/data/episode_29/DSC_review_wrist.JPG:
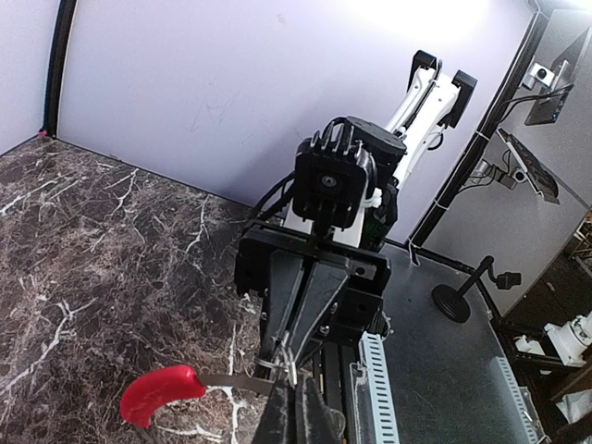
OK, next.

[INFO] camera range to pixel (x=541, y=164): 82.2 cm.
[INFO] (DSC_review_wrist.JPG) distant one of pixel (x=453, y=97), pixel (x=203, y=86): Pixel (x=203, y=86).
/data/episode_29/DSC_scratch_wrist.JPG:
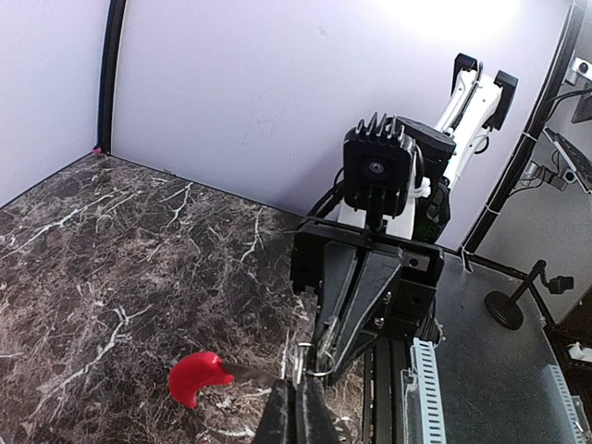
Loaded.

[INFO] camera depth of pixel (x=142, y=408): 28.2 cm.
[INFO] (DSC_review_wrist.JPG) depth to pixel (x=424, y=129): 34.0 cm.
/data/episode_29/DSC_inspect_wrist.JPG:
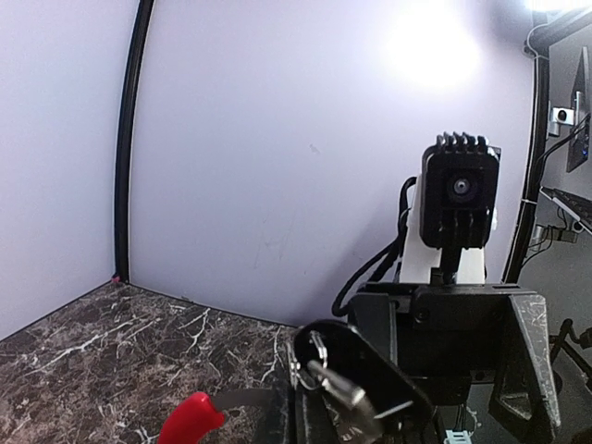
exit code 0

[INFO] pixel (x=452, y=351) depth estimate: 14.4 cm.
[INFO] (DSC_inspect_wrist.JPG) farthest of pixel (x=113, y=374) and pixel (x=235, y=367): Pixel (x=235, y=367).
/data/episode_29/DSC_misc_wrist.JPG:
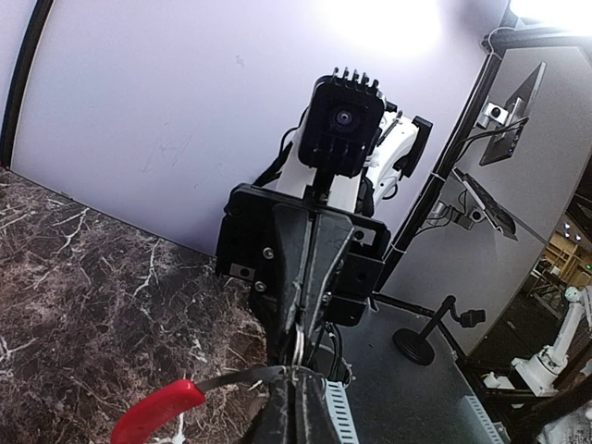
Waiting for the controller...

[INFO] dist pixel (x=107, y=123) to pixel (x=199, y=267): 37.6 cm.
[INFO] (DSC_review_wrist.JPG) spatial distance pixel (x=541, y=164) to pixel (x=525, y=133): 15.5 cm.
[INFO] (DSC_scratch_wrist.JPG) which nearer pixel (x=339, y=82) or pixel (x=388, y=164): Pixel (x=388, y=164).
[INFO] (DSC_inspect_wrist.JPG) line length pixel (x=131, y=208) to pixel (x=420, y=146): 74.7 cm.
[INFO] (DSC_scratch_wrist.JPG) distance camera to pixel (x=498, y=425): 34.7 cm.
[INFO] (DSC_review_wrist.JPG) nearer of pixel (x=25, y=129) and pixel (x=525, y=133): Pixel (x=25, y=129).
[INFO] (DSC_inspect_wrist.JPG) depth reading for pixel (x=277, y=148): 69.2 cm.
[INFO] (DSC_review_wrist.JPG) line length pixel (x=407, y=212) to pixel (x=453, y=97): 44.4 cm.
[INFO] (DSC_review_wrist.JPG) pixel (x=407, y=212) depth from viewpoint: 76.1 cm.
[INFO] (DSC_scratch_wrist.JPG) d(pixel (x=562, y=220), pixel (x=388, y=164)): 97.2 cm.
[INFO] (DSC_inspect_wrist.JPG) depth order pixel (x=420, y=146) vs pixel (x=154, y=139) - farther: Pixel (x=154, y=139).
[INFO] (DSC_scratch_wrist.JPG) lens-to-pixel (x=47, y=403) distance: 23.8 cm.
